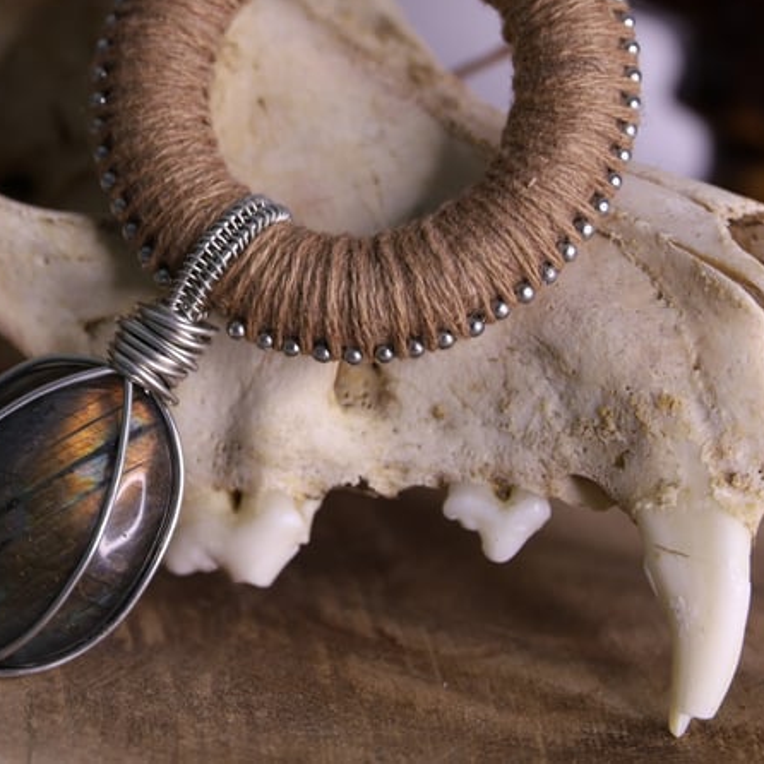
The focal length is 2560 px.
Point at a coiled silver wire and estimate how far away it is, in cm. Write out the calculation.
Pixel: (184, 310)
Edge pixels: (134, 381), (262, 196)
Span in the image = √((262 − 134)² + (381 − 196)²) = 225 px
True span ≈ 1.8 cm
Distance = focal length × true span / span in the image = 2560 × 1.8 / 225 = 20.5 cm
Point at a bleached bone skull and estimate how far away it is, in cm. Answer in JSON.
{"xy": [328, 119], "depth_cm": 23.0}
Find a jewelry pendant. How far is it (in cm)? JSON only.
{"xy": [59, 487], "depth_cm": 20.8}
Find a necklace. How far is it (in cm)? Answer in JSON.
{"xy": [411, 288], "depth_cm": 20.6}
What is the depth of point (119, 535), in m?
0.21
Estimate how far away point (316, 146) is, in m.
0.23
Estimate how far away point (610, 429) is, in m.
0.21
